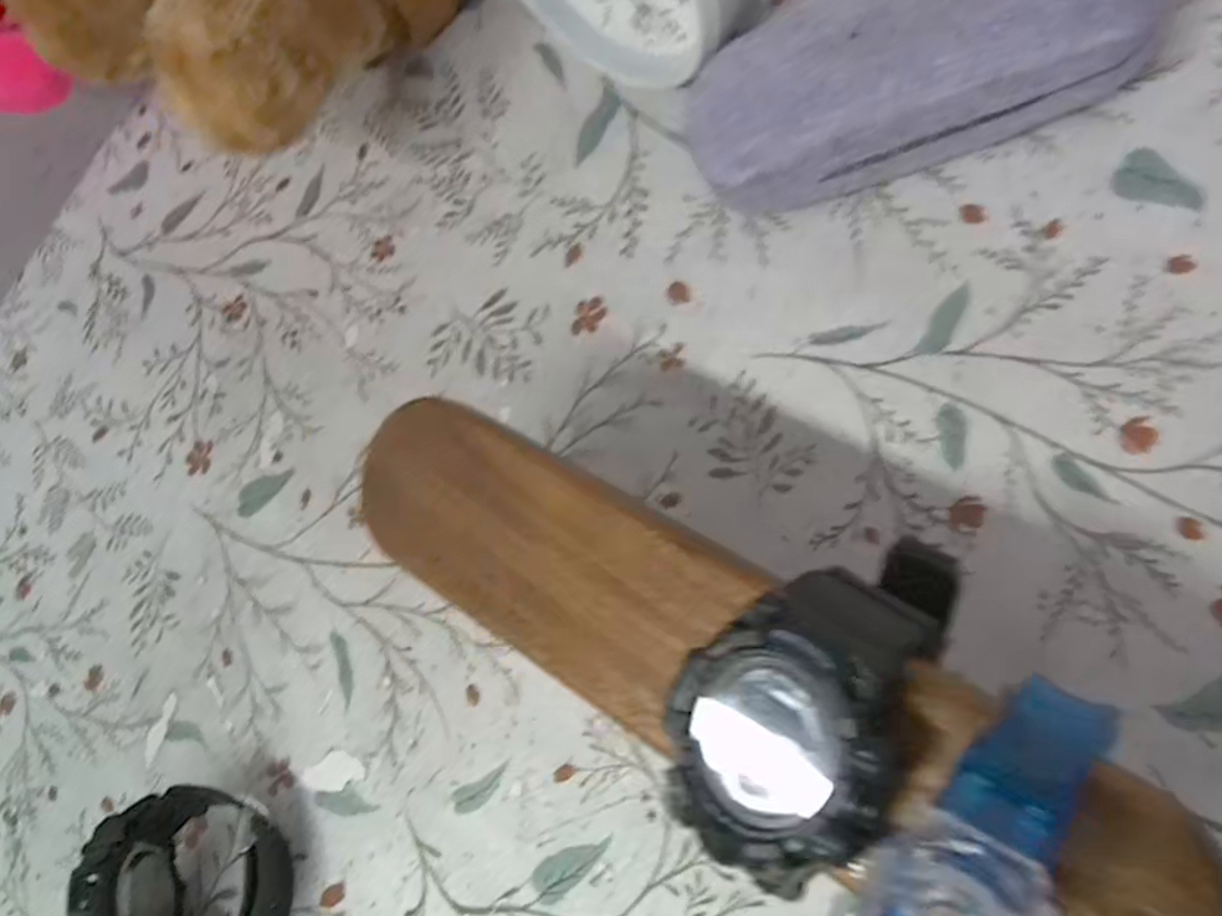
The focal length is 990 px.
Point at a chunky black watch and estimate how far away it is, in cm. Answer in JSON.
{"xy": [784, 700], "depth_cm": 21.1}
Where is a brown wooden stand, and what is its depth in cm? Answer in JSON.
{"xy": [588, 584], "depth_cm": 25.9}
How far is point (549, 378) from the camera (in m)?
0.398
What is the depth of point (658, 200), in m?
0.404
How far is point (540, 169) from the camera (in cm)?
43.7
